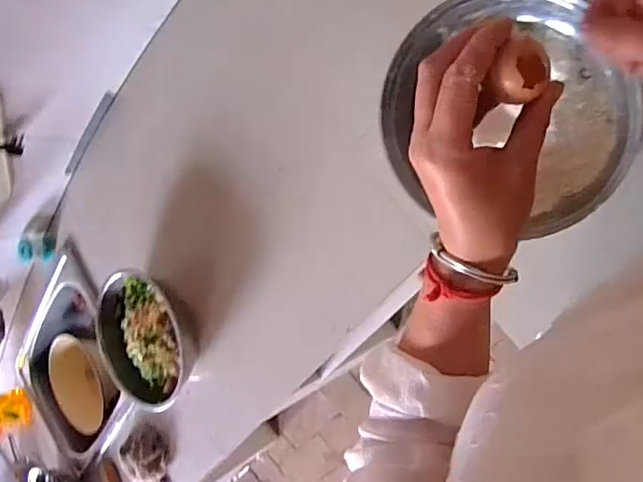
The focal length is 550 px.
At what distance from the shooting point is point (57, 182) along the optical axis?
1014 mm

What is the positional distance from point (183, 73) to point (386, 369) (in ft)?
2.190

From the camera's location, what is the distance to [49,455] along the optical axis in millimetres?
1225

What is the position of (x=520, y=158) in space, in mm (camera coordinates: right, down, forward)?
(110, -47, 293)

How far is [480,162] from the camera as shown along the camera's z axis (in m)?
0.291

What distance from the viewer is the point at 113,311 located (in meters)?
0.904

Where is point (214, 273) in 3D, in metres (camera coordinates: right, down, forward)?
(-0.173, 0.050, 0.874)

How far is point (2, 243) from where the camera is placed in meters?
1.001

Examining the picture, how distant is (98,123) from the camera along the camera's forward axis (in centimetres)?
97.0

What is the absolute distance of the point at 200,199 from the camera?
0.873 metres

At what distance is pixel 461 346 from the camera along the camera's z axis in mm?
348

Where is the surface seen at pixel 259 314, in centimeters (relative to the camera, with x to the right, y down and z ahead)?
(-9.7, 10.9, 83.6)

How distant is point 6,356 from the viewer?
1353 millimetres
